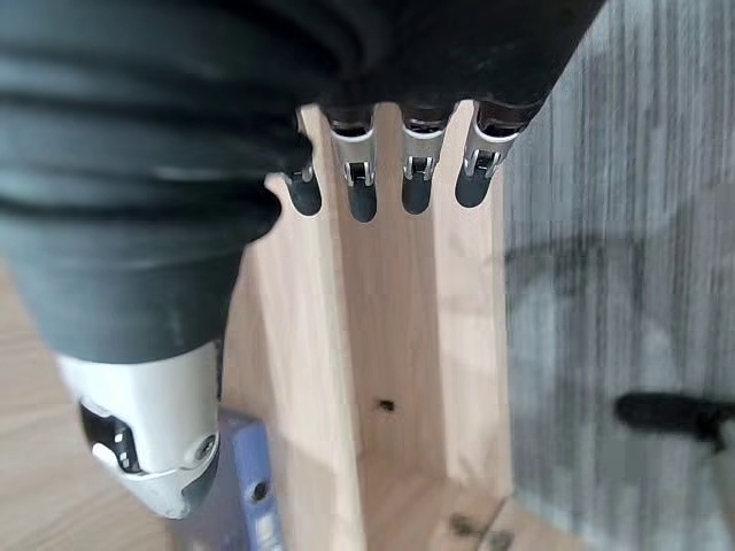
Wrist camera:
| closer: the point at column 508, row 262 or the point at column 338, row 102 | point at column 338, row 102 |
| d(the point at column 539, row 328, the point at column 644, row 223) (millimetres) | 218 |
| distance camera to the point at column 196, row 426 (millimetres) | 64 |
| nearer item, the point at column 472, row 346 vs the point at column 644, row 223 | point at column 644, row 223 |
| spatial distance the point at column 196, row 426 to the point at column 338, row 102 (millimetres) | 71 |
